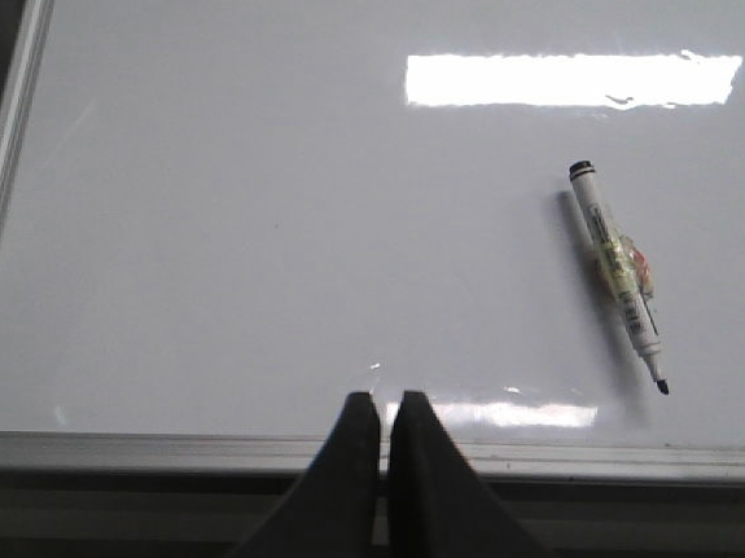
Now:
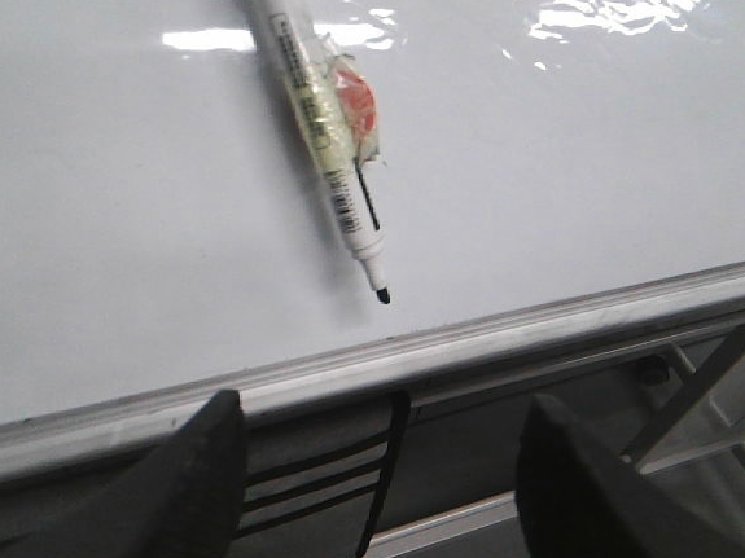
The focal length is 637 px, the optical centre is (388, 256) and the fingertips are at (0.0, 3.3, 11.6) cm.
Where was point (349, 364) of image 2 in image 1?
[634, 456]
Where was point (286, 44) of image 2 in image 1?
[597, 220]
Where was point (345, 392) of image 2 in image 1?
[633, 477]
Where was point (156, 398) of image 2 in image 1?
[497, 445]
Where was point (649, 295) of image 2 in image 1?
out of view
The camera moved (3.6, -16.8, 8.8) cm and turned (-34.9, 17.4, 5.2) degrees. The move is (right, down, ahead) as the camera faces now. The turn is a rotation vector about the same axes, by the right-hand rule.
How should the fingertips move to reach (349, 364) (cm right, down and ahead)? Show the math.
Match in image 1: (634, 456)
Lens distortion: small
Corrected for the turn = (634, 456) rotated by (34.9, -17.4, -5.2) degrees = (424, 39)
Shift in y = 39 - 364 = -325 px
Pixels from centre = 39 - 256 = -217 px
Depth = (focal length · move down - pixels from centre · move ahead) / shift = (637 · (-16.8) - (-217) · 8.8) / (-325) = (-10701.6 - (-1909.6)) / (-325) = -8792 / (-325) = 27.1 cm
Right of the camera = (x - centre x) · depth / focal length = (349 - 388) · 27.1 / 637 = -1.7 cm
Down from the camera = (y - centre y) · depth / focal length = (364 - 256) · 27.1 / 637 = 4.6 cm
From the fingertips = (right, down, depth) - fingertips = (-1.7, 4.6, 27.1) - (0.0, 3.3, 11.6) = (-1.7, 1.3, 15.5) cm
Is that point where the fingertips would close? no
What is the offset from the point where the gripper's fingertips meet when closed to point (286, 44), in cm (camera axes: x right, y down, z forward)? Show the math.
Match in image 1: (597, 220)
Lens distortion: small
Corrected for the turn = (597, 220) rotated by (34.9, -17.4, -5.2) degrees = (392, -246)
Shift in y = -246 - 44 = -290 px
Pixels from centre = -246 - 256 = -502 px
Depth = (focal length · move down - pixels from centre · move ahead) / shift = (637 · (-16.8) - (-502) · 8.8) / (-290) = (-10701.6 - (-4417.6)) / (-290) = -6284 / (-290) = 21.7 cm
Right of the camera = (x - centre x) · depth / focal length = (286 - 388) · 21.7 / 637 = -3.5 cm
Down from the camera = (y - centre y) · depth / focal length = (44 - 256) · 21.7 / 637 = -7.2 cm
From the fingertips = (right, down, depth) - fingertips = (-3.5, -7.2, 21.7) - (0.0, 3.3, 11.6) = (-3.5, -10.5, 10.1) cm
Is that point where the fingertips would close? no
